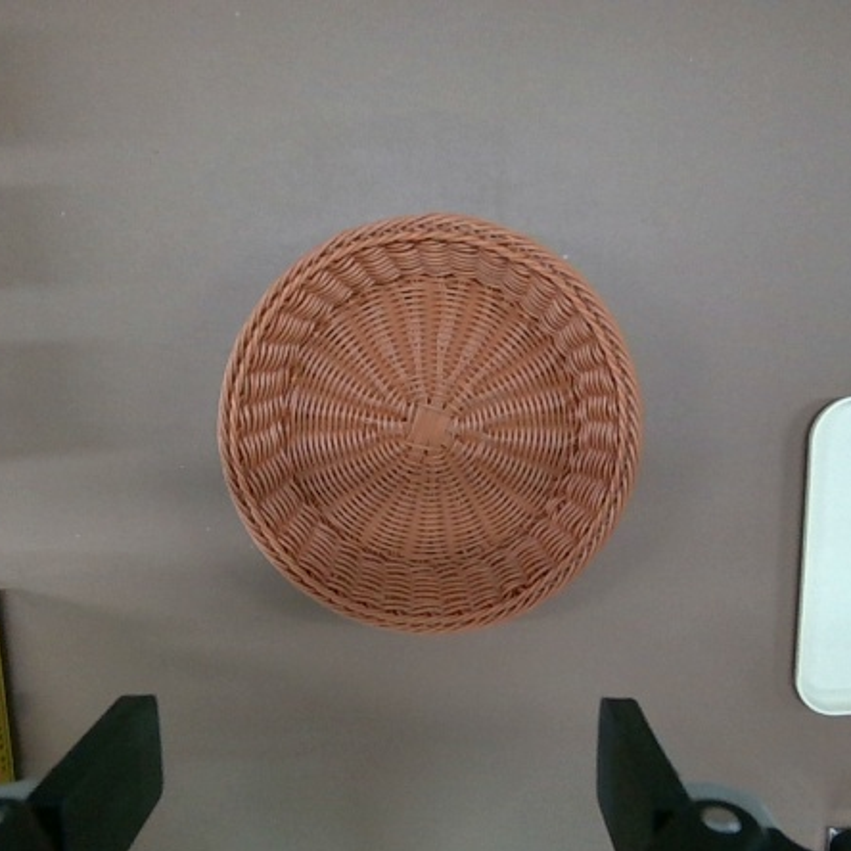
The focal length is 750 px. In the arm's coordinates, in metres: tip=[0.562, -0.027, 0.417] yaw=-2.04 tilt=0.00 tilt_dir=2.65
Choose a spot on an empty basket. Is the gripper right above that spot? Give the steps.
Empty basket: pixel (430, 420)
Going straight down, the gripper lands at: (421, 448)
Error right in the image ≈ 0.007 m
Error up in the image ≈ 0.021 m
Image right, in the arm's axes = (cos(yaw), sin(yaw)) = (cos(-2.04), sin(-2.04)) = (-0.452, -0.892)
Image up, in the arm's axes = (-sin(yaw), cos(yaw)) = (0.892, -0.452)
Move = error right · image right + error up · image up = 0.007 · (-0.452, -0.892) + 0.021 · (0.892, -0.452) = (0.016, -0.016) m
New position = tip + move = (0.562, -0.027) + (0.016, -0.016) = (0.578, -0.043) m
Length of the move = √(0.016² + (-0.016)²) = 0.023 m
Lined up (within 0.02 m)? 0.023 ≥ 0.02, so no
